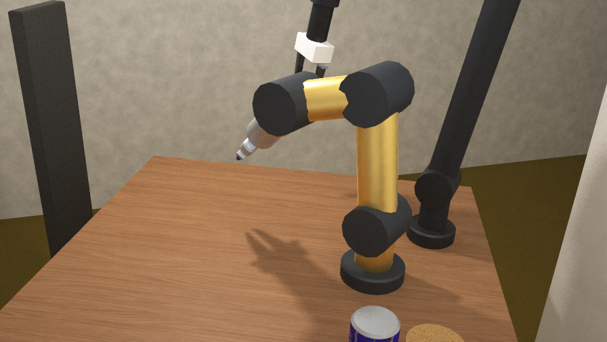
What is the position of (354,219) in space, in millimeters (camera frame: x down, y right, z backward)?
(89, 94, -1026)

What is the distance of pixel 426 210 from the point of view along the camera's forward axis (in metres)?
1.21

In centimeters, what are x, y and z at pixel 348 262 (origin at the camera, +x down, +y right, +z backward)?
(18.0, 8.9, -109.7)

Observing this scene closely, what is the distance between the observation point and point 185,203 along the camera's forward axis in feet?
4.45

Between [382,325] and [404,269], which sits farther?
[404,269]

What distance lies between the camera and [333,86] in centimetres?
95.8

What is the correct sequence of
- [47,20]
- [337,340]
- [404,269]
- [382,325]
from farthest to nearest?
[47,20] > [404,269] > [337,340] > [382,325]

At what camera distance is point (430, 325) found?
0.98m

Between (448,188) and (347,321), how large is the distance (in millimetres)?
359

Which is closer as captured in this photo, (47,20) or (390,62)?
(390,62)

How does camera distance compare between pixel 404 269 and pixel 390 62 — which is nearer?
pixel 390 62

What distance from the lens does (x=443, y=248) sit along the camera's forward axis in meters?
1.22

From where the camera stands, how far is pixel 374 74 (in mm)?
912

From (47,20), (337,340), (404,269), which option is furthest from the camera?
(47,20)

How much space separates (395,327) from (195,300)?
15.55 inches

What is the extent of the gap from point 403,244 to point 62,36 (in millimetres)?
1232

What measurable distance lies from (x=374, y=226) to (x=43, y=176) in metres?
1.19

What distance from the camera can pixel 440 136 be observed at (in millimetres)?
1146

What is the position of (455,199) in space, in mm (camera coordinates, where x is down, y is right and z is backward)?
(73, 395, -1442)

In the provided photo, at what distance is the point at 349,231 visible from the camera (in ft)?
3.42

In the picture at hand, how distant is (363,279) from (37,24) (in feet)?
3.95

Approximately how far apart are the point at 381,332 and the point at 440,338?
0.655 feet

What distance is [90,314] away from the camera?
0.98m
